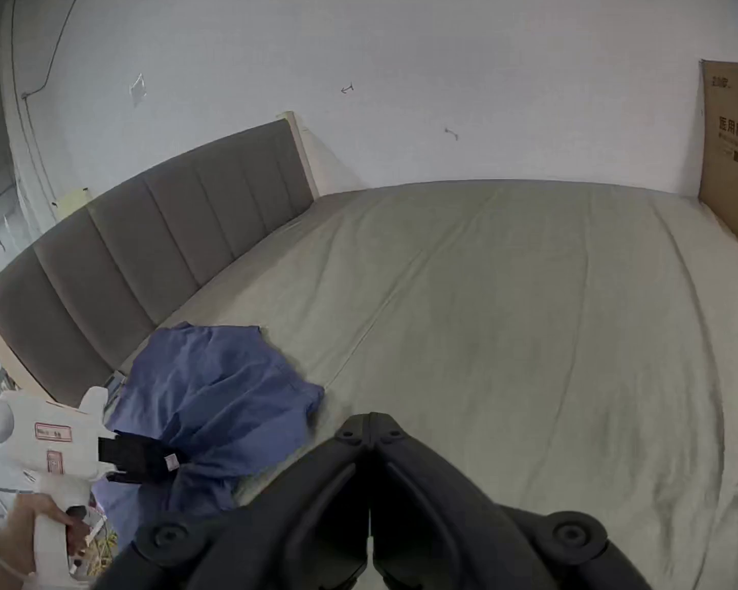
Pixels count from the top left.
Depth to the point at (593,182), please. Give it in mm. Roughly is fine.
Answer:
Roughly 711 mm from the viewpoint.
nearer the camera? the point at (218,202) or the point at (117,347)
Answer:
The point at (117,347) is closer to the camera.
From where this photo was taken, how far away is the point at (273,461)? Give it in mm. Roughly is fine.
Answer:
Depth: 268 mm.
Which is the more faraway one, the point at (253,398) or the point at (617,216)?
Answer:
The point at (617,216) sits farther back.
